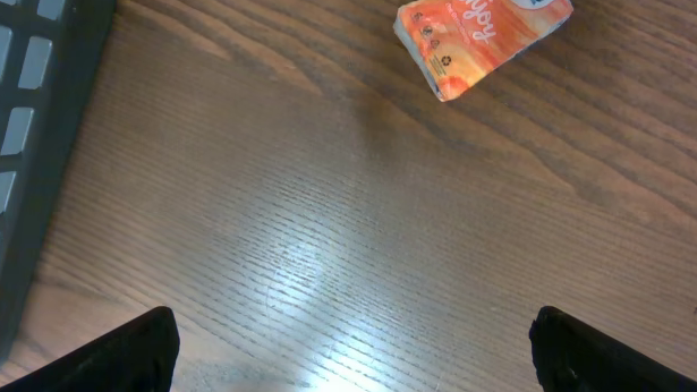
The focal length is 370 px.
Which is at a greater distance from the camera, the point at (67, 229) or the point at (563, 131)?
the point at (67, 229)
The point at (391, 324) is how far from the camera? Use cm.
23.7cm
What's the depth of the point at (184, 40) in this frame? Use cm.
22.6cm
At what distance from the camera does the point at (442, 260) appear? Use cm.
22.7cm
need distance the point at (526, 144) to the point at (442, 260)
Use cm.
8.4cm
